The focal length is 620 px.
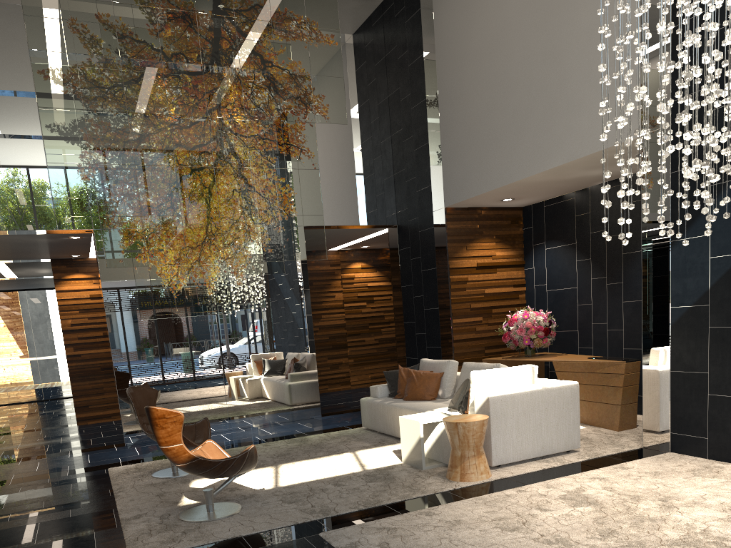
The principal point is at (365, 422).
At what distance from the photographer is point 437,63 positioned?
26.1ft

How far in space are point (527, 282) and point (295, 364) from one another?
3.58 metres

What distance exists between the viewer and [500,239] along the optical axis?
8.69 metres

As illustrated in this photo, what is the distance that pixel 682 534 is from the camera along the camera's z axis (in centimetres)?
365

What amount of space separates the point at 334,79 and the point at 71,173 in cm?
346

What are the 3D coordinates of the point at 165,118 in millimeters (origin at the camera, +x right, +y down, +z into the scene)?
(-2310, -3506, 7102)

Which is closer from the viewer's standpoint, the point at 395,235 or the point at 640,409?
the point at 640,409

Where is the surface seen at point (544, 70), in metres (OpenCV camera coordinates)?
(1.83, -3.59, 6.30)

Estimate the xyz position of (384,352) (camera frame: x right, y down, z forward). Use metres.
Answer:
(0.40, -1.45, 12.92)

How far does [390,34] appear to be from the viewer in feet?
29.2

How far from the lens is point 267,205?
25.3 ft

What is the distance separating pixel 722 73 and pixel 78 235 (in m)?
7.32

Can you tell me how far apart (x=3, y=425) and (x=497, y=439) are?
32.6 ft

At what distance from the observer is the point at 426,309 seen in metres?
9.08

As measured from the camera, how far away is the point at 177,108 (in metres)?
7.14

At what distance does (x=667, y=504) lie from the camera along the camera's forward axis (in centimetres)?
419

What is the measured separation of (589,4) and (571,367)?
3.57 m

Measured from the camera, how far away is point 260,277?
7.78 metres

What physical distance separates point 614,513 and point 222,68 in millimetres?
6682

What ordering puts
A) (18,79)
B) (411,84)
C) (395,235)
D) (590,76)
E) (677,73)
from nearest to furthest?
(677,73)
(590,76)
(18,79)
(411,84)
(395,235)

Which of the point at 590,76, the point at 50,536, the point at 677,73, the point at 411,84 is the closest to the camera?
the point at 50,536

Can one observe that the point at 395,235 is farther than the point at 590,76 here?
Yes

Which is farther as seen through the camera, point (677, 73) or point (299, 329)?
point (299, 329)
